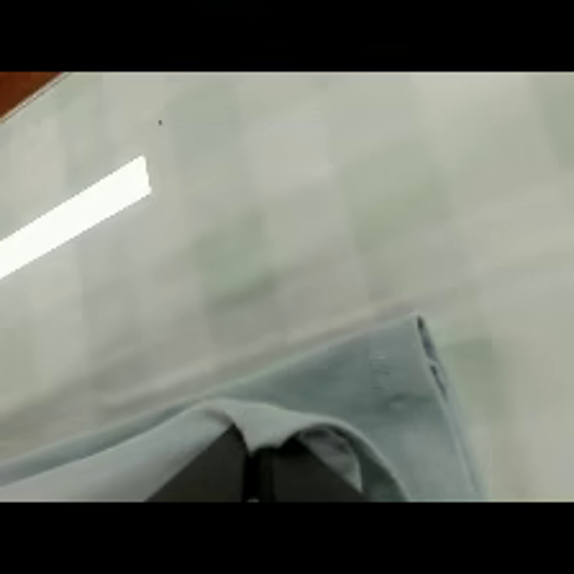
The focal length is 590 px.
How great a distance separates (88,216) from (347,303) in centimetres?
16.4

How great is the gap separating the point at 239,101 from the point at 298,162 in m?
0.05

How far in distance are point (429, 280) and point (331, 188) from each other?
60mm

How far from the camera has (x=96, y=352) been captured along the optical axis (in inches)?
12.20

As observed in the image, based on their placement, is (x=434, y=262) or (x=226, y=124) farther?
(x=226, y=124)

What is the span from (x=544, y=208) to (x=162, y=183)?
179mm

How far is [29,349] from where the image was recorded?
0.34m

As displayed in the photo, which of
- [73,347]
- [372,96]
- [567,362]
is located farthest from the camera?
[73,347]

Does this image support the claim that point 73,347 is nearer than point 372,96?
No

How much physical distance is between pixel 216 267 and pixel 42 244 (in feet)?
0.41

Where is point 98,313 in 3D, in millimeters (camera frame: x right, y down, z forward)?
(-80, -3, 312)

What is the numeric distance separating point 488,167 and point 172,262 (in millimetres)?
149

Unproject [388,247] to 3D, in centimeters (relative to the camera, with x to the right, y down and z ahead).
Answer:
(5.6, -2.9, 23.5)

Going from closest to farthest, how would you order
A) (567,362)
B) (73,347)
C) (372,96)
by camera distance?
(567,362), (372,96), (73,347)

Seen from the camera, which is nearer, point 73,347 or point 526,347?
point 526,347

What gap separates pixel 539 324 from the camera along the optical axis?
0.659 ft

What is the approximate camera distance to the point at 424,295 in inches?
8.85

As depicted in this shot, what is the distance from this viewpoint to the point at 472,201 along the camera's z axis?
21.9cm

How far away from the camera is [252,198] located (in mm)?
272

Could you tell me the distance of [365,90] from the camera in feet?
0.81

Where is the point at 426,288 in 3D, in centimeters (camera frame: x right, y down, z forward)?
(6.8, -1.2, 22.5)

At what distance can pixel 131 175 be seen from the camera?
313mm

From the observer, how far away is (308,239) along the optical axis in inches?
10.04
